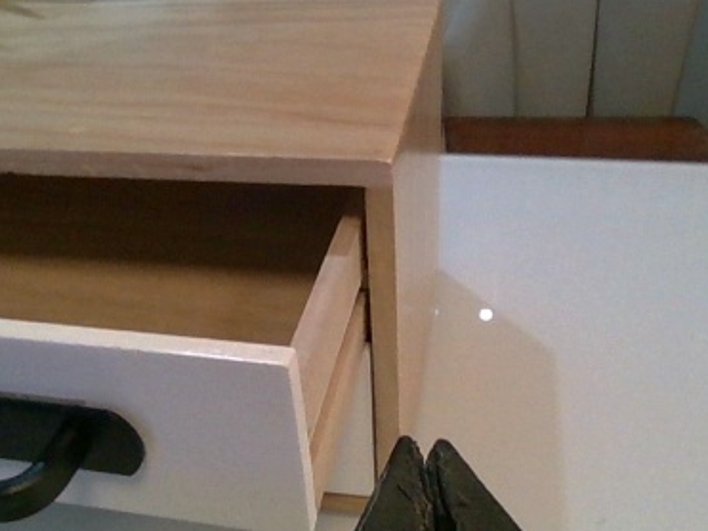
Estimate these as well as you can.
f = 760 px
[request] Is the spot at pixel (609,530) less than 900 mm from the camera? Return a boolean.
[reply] True
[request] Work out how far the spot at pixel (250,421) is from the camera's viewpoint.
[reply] Roughly 227 mm from the viewpoint.
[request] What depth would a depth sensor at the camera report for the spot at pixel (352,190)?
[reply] 326 mm or so.
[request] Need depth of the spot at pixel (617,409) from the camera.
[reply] The depth is 487 mm.
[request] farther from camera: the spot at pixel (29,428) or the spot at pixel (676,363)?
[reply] The spot at pixel (676,363) lies farther out.
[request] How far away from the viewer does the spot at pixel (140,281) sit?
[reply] Roughly 377 mm from the viewpoint.
